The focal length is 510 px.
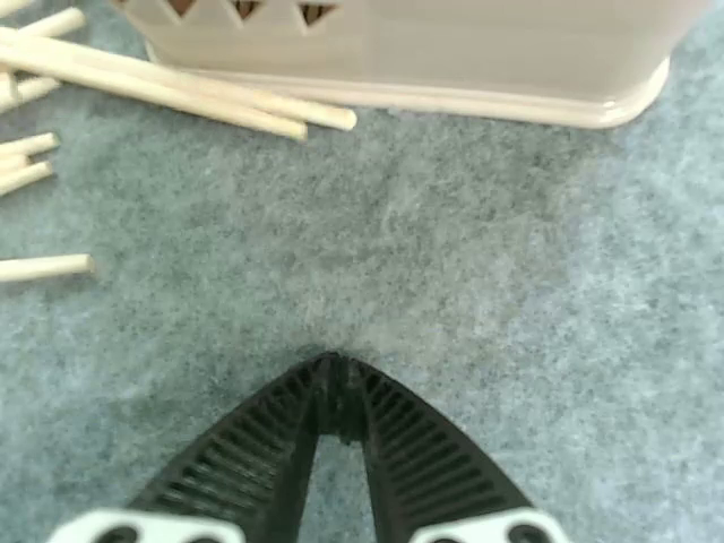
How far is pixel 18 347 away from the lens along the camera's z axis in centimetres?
16.0

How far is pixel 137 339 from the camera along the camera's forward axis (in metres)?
0.157

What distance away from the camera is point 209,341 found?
15.5cm

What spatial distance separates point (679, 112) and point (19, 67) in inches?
8.16

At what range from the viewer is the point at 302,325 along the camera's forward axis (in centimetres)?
15.4

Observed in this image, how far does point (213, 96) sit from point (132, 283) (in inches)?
2.50

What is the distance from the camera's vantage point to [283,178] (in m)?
0.162

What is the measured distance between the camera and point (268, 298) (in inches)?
6.14

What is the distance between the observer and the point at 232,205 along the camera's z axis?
6.37 inches

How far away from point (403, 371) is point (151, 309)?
79mm

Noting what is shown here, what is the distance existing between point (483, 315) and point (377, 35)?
8.3 centimetres

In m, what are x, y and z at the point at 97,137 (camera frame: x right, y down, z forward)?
(-0.085, -0.042, 0.170)

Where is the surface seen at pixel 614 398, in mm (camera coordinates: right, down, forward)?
(71, 36, 142)

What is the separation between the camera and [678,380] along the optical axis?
0.142m

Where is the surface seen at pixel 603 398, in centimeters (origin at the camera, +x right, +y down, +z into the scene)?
(6.8, 3.6, 14.3)

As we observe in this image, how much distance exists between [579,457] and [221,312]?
4.31 inches

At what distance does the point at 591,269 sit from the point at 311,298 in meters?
0.081

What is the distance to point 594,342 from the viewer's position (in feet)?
0.477
